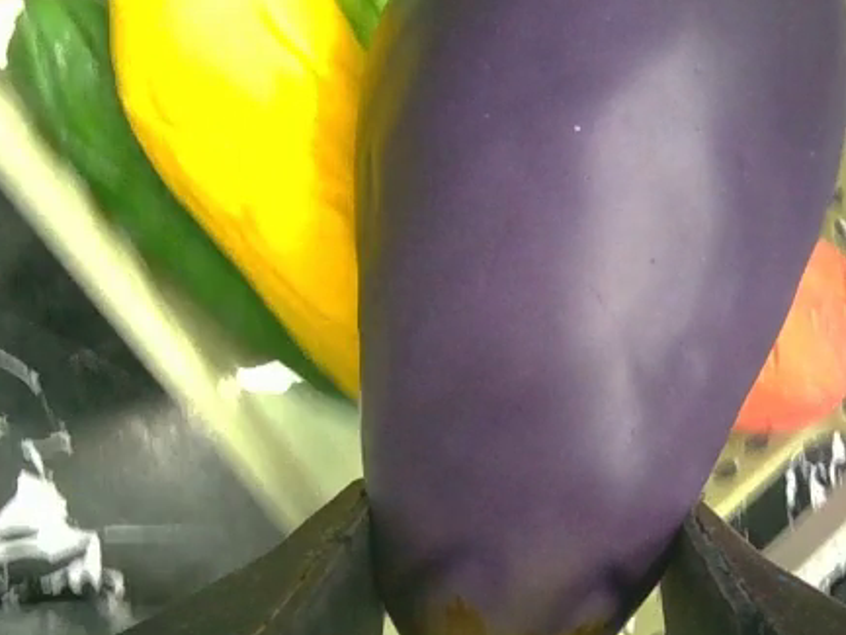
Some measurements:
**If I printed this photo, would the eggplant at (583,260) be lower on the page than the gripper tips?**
no

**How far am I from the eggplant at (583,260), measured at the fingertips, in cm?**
5.8 cm

